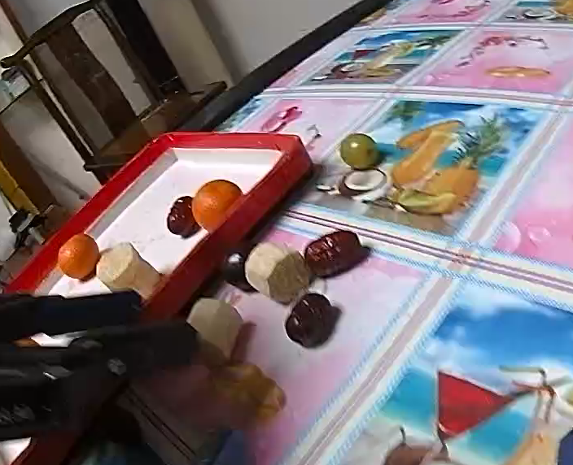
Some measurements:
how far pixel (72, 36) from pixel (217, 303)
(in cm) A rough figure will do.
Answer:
172 cm
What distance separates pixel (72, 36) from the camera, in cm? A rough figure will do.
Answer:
160 cm
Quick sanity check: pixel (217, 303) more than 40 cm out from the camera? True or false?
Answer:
False
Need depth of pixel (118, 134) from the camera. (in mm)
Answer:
1784 mm
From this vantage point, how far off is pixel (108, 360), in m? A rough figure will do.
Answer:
0.17 m
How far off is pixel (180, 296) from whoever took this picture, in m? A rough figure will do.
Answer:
0.29 m
